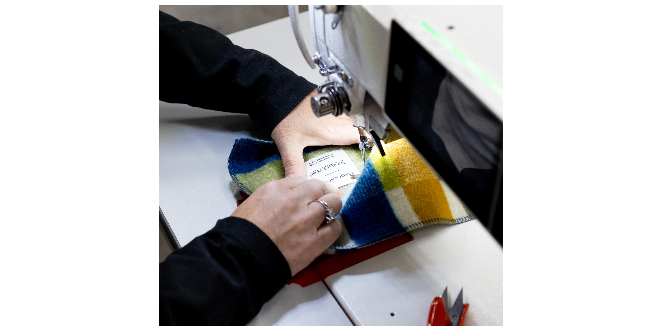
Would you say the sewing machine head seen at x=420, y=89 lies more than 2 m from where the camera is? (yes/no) no
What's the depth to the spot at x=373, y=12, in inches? About 32.4 in from the camera.
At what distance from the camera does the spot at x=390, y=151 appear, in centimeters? 104.9 cm, roughly.
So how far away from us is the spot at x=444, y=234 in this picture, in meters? The camera is 1.043 m from the spot at x=444, y=234.
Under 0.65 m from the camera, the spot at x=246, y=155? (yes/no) no
